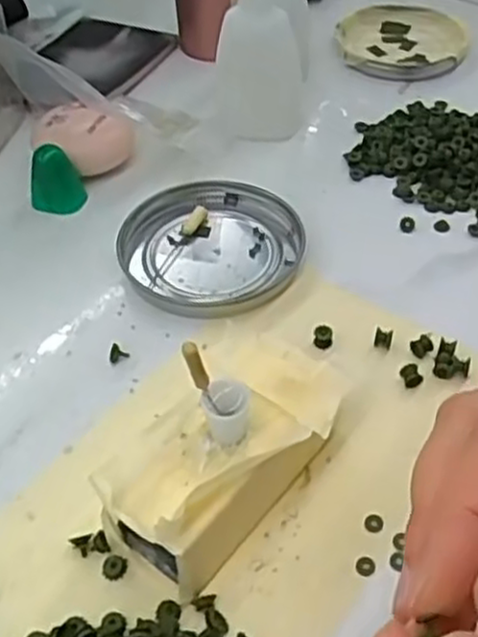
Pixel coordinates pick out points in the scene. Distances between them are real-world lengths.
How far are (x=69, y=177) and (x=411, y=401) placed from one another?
0.629 ft

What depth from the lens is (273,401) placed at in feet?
0.800

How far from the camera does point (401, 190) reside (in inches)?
14.38

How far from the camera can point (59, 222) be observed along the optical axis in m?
0.364

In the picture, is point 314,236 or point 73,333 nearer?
point 73,333

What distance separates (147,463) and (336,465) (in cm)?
7.1

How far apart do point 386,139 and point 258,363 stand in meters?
0.185

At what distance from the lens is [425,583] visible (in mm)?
155

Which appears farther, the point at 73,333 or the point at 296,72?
the point at 296,72

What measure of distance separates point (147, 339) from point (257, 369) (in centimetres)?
7.0

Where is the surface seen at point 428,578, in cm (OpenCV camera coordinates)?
(3.9, 5.3, 15.5)

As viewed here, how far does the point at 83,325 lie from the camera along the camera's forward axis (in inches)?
12.41

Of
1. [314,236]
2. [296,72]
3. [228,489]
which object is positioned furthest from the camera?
[296,72]

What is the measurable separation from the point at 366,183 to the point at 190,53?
16.5 centimetres

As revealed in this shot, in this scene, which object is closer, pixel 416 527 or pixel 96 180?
pixel 416 527

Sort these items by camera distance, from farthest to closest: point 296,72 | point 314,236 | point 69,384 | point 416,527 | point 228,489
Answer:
point 296,72 > point 314,236 > point 69,384 > point 228,489 > point 416,527

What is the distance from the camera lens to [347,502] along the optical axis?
254 millimetres

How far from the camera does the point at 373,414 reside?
0.915 ft

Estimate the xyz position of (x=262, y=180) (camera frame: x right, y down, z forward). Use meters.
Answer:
(0.012, -0.068, 0.374)

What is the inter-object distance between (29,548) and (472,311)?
189 mm

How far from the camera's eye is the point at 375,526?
24.8 cm

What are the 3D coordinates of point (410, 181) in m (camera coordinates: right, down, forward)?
(0.084, -0.067, 0.367)

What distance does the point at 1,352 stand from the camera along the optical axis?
309mm
